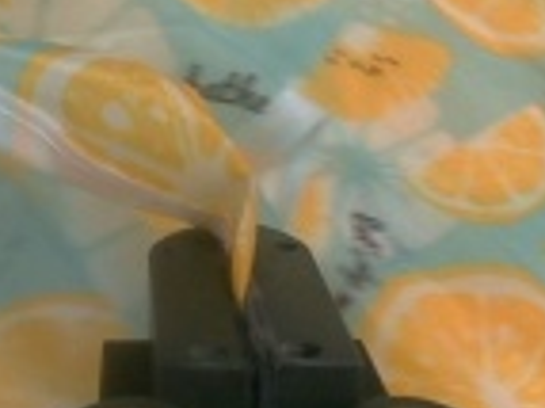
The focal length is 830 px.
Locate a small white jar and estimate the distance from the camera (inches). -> There isn't a small white jar in this view.
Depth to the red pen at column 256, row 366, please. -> I can't tell, because I don't see any red pen.
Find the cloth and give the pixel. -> column 181, row 173
